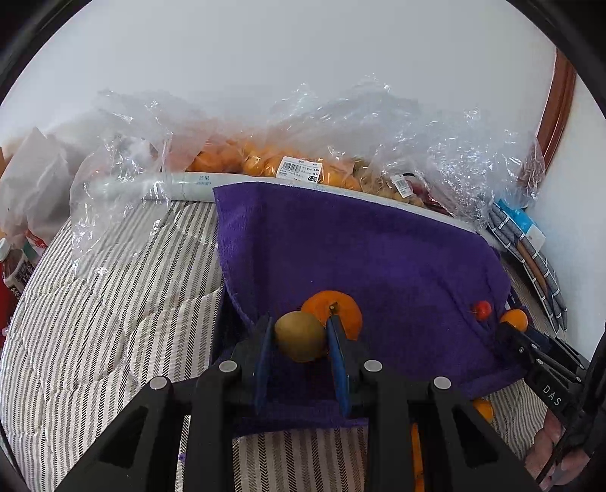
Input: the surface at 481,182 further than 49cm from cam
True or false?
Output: False.
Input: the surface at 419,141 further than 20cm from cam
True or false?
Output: True.
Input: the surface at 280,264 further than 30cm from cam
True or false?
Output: False.
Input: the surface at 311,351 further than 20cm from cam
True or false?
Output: False.
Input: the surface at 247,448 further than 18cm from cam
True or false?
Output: False.
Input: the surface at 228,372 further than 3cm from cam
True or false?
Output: True.
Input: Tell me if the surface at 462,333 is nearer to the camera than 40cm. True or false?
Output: True.
